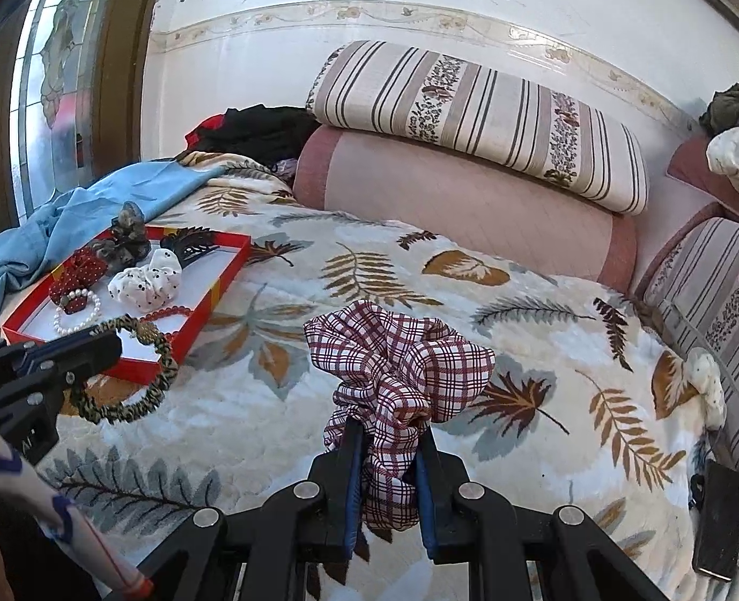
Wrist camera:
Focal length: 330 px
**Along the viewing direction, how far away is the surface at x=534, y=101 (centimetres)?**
56.2 cm

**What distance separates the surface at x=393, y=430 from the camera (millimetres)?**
95 mm

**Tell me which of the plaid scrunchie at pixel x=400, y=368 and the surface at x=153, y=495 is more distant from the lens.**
the surface at x=153, y=495

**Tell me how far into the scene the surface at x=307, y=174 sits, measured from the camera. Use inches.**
27.7 in

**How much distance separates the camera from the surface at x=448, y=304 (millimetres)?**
418 mm

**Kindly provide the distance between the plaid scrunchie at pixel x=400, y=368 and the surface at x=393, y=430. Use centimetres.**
2.4 cm

